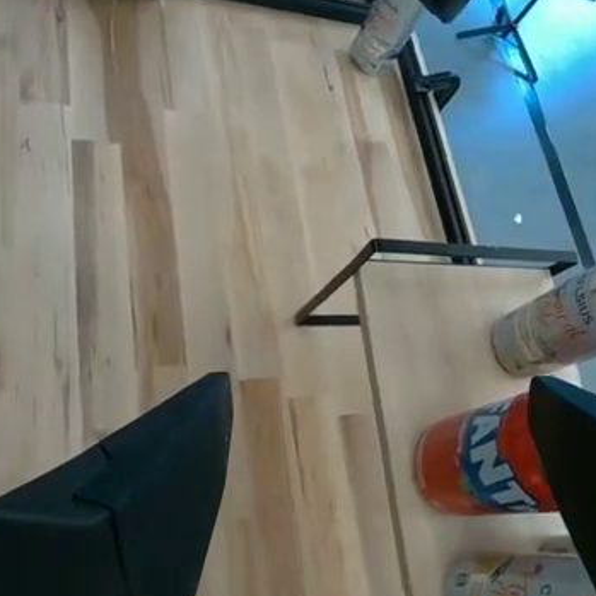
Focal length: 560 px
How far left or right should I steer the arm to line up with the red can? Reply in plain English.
Close to 6.6 centimeters to the right.
